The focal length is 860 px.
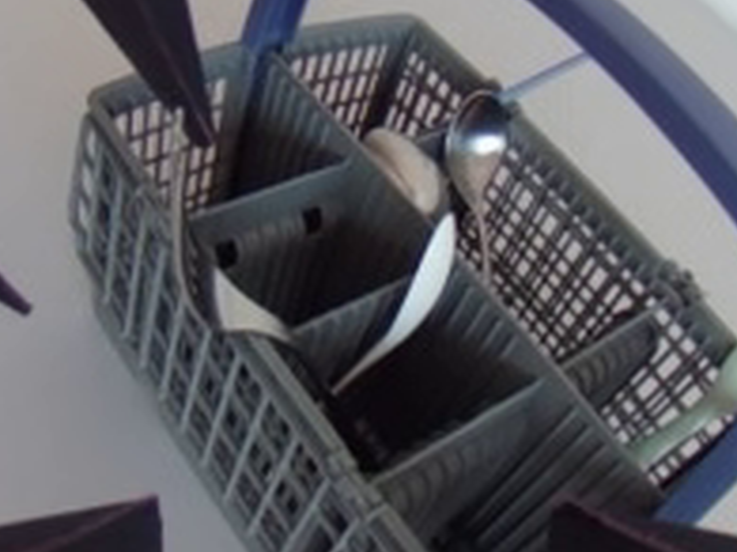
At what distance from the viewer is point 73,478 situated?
31.1cm

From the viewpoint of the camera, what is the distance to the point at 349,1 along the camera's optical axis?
1.849ft

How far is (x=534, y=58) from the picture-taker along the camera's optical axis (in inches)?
22.73

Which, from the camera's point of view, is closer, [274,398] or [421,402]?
[274,398]

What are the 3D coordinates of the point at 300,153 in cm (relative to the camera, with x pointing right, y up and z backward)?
(-2.5, 4.6, -31.8)

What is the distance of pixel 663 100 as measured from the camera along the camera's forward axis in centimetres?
18.4

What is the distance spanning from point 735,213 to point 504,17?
461 mm

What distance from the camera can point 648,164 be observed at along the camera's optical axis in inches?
21.20

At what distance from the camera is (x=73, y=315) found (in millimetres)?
355

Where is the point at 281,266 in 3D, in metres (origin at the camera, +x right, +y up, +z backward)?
(-0.031, 0.003, -0.302)

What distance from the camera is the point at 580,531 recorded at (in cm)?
10.1

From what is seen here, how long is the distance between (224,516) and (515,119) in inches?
7.43

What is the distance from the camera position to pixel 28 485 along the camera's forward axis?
30.3cm

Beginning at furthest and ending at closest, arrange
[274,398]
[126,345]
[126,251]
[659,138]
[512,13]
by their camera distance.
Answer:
[512,13] > [659,138] > [126,345] > [126,251] > [274,398]

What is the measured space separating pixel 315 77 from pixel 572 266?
12.5 cm

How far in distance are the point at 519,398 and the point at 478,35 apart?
384mm

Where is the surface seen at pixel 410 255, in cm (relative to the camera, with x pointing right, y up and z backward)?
(1.4, 0.7, -28.8)

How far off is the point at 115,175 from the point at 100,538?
0.202 metres

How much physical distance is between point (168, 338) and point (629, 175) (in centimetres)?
34.0

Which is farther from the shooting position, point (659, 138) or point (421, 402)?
point (659, 138)

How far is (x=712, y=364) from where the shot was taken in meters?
0.292

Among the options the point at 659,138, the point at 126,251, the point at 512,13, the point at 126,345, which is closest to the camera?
the point at 126,251

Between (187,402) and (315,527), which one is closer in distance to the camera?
(315,527)
